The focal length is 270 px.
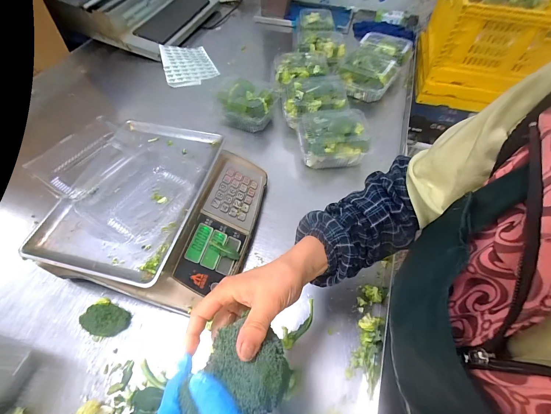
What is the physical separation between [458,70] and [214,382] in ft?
3.616

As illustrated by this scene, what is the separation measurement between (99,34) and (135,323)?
1.017 meters

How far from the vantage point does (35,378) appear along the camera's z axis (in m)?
0.430

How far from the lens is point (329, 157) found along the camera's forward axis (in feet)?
2.055

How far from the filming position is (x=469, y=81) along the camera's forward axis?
2.937 ft

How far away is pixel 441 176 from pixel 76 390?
0.607 m

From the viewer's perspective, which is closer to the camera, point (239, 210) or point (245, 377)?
point (245, 377)

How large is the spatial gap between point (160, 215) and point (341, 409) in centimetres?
43.9

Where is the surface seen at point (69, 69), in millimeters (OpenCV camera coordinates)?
(-694, -464, 895)

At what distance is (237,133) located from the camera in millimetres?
745

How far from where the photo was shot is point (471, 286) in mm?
212

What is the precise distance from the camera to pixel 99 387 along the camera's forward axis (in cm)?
42.2

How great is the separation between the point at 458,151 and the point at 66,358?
0.648 meters

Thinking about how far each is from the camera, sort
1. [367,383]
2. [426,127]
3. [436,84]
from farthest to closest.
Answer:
1. [426,127]
2. [436,84]
3. [367,383]

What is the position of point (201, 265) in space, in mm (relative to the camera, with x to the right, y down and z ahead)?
(-131, 104, 473)

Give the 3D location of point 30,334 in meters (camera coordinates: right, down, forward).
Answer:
(-0.427, 0.222, 0.463)

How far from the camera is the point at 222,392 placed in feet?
0.660

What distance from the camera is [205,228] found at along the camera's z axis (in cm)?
50.3

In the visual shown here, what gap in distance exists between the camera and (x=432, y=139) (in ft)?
3.381

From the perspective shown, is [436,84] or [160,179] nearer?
[160,179]

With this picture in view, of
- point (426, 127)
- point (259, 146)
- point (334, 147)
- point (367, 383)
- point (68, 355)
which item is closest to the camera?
point (367, 383)

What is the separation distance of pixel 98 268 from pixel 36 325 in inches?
7.73

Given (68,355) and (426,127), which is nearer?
(68,355)
